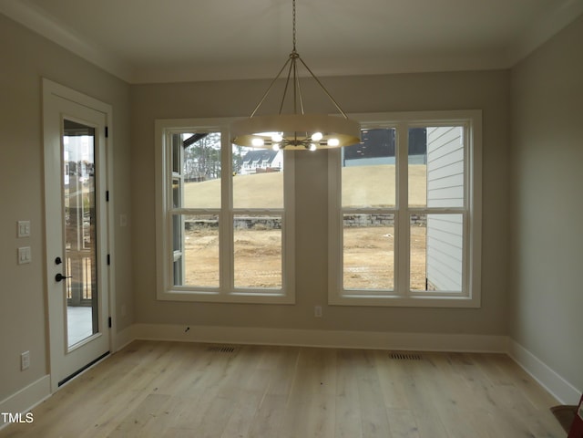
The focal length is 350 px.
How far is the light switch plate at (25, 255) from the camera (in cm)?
252.1
